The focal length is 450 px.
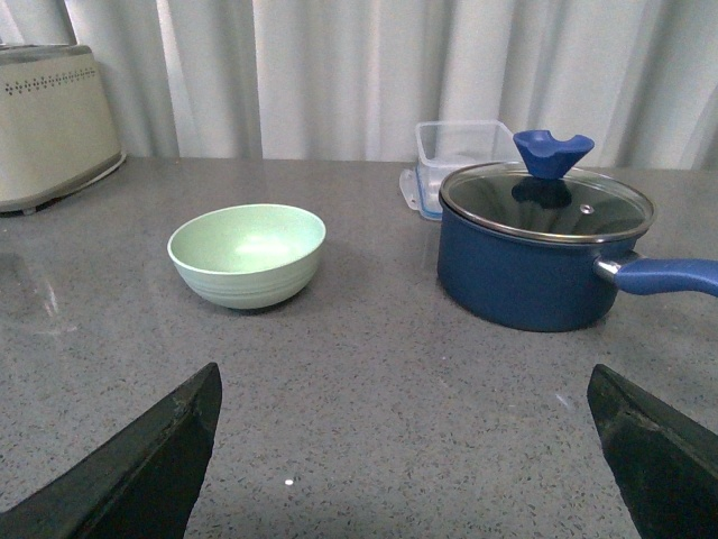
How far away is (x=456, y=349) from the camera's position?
1.115 ft

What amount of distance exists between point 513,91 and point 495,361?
530 millimetres

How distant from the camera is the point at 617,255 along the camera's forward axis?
0.32 m

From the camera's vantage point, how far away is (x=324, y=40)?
69.0cm

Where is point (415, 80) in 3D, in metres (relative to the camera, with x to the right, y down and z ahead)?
(0.086, -0.298, 0.681)

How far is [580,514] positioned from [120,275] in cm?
42.4

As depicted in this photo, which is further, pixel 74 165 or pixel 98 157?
pixel 98 157

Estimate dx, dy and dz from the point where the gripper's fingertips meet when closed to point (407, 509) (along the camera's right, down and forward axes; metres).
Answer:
(0.017, 0.099, 0.130)

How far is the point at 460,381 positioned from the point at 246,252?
0.24 metres

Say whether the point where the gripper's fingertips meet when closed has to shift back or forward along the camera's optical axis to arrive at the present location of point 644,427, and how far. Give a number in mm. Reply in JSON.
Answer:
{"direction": "back", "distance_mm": 19}

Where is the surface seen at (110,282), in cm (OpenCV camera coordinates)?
(-23.9, 0.7, 42.6)

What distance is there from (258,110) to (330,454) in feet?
2.10

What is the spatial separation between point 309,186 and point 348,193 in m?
0.06

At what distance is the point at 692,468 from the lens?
72 millimetres

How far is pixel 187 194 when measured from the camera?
24.69 inches

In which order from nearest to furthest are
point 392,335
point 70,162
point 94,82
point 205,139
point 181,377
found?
point 181,377, point 392,335, point 70,162, point 94,82, point 205,139

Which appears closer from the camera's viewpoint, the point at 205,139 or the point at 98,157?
the point at 98,157

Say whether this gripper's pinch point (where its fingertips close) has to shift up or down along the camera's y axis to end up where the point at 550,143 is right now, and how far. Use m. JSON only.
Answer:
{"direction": "up", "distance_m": 0.128}

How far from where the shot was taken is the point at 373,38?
2.162 feet

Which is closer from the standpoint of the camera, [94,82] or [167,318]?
[167,318]

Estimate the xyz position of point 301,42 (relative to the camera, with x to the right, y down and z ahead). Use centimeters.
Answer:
(-8.9, -35.4, 67.6)

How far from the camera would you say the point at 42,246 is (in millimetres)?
495

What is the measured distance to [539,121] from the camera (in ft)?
2.35

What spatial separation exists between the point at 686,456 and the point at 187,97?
797 mm

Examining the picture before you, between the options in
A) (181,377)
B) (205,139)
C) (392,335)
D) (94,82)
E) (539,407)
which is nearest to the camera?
(539,407)

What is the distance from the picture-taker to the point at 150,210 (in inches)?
22.75

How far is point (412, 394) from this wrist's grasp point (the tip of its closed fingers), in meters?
0.21
